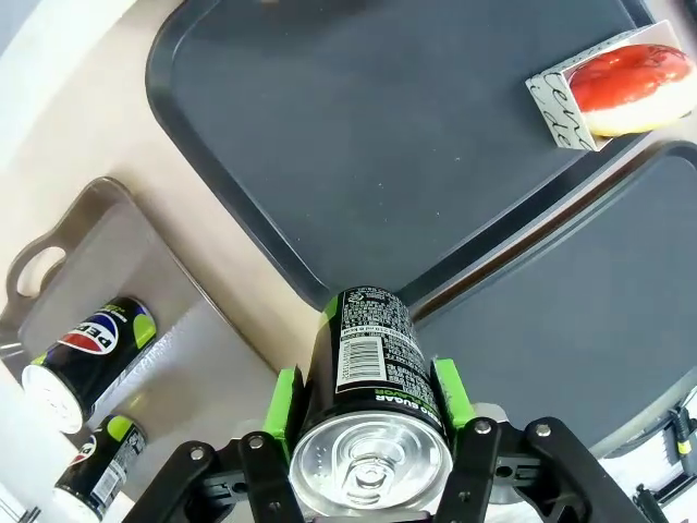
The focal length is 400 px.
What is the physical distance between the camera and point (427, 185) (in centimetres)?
25.3

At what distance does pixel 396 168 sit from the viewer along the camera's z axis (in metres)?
0.25

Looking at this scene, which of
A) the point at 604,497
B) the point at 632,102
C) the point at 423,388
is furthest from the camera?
the point at 632,102

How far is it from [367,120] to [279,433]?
19.9 cm

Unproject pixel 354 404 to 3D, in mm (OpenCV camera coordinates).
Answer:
(2, 37, 101)

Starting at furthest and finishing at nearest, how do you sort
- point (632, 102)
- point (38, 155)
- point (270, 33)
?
point (38, 155) → point (270, 33) → point (632, 102)

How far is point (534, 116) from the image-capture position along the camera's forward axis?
0.762ft

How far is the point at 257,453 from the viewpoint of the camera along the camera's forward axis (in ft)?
0.30

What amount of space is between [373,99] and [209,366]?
0.786 ft

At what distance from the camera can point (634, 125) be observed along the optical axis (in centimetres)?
15.6

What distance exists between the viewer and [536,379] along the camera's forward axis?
30.0 cm

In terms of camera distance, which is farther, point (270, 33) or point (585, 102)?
point (270, 33)

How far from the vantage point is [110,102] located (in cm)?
24.0

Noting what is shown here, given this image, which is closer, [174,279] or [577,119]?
[577,119]

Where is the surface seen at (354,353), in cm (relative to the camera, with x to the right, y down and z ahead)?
(0.2, 2.8, 12.8)

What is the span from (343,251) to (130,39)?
8.90 inches

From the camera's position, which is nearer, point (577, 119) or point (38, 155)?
point (577, 119)

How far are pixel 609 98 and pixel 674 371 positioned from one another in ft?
1.03

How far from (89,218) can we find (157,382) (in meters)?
0.15

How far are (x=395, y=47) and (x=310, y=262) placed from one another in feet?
0.51

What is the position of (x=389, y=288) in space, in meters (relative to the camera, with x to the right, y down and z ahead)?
(0.029, 0.015, 0.278)

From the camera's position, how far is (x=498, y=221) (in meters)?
0.26

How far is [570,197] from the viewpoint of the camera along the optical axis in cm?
24.9
